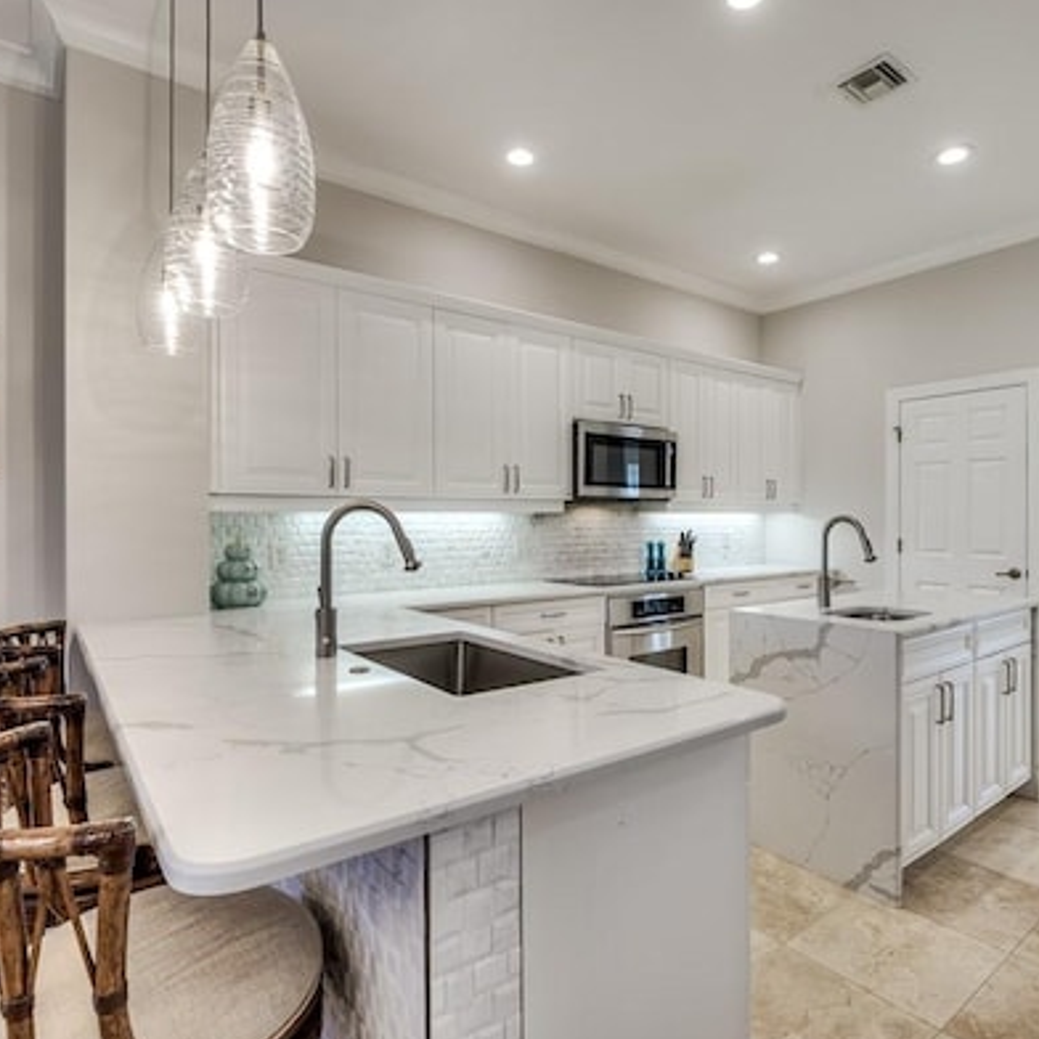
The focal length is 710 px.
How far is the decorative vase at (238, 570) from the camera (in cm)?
304.9
